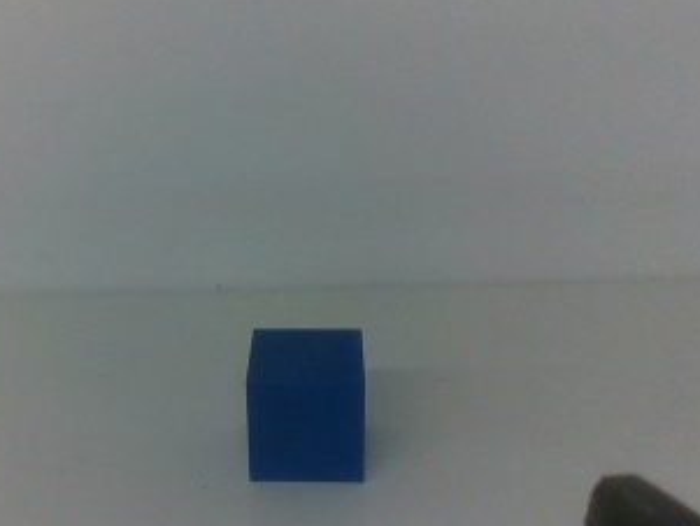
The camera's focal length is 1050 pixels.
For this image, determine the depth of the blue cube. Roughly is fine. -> About 44 cm.
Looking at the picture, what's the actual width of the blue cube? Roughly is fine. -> About 5 cm.
